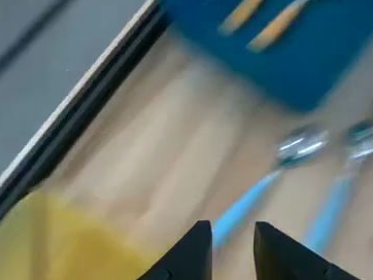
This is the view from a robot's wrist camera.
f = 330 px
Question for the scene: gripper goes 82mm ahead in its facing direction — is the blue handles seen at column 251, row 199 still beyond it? Yes.
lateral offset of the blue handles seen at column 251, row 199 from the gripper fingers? Right by 3.0cm.
